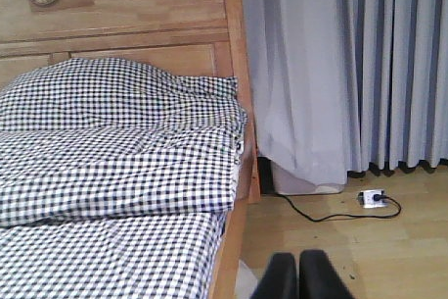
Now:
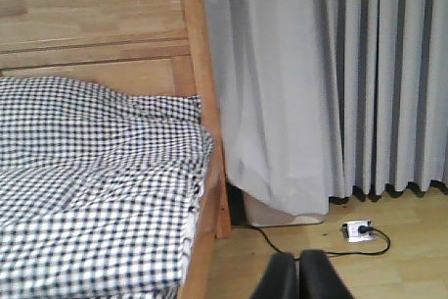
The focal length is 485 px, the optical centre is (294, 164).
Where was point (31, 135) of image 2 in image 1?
[100, 105]
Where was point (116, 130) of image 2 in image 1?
[169, 103]
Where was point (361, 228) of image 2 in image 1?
[375, 197]
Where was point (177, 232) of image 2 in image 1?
[227, 171]
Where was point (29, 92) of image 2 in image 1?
[96, 70]
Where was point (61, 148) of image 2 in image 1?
[124, 116]
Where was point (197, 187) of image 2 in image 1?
[238, 145]
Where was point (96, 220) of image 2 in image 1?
[166, 160]
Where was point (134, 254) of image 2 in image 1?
[196, 184]
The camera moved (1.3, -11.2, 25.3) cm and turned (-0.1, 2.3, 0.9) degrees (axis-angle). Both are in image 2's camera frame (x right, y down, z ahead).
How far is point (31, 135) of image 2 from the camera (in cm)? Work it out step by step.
Same point in image 1: (100, 105)
Lens distortion: small
Without the rotation = (100, 105) rotated by (0.1, -2.3, -0.9) degrees = (76, 106)
Shift in x = 76 - 31 = 45 px
Pixels from centre = 76 - 294 = -218 px
Depth = (focal length · move right - pixels from centre · move ahead) / shift = (485 · 1.3 - (-218) · 25.3) / 45 = (630.5 - (-5515.4)) / 45 = 6145.9 / 45 = 136.6 cm
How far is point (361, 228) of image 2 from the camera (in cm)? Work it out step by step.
Same point in image 1: (375, 197)
Lens distortion: small
Without the rotation = (375, 197) rotated by (0.1, -2.3, -0.9) degrees = (356, 195)
Shift in y = 195 - 228 = -33 px
Pixels from centre = 195 - 164 = 31 px
Depth = (focal length · move down - pixels from centre · move ahead) / shift = (485 · (-11.2) - 31 · 25.3) / (-33) = (-5432 - 784.3) / (-33) = -6216.3 / (-33) = 188.4 cm
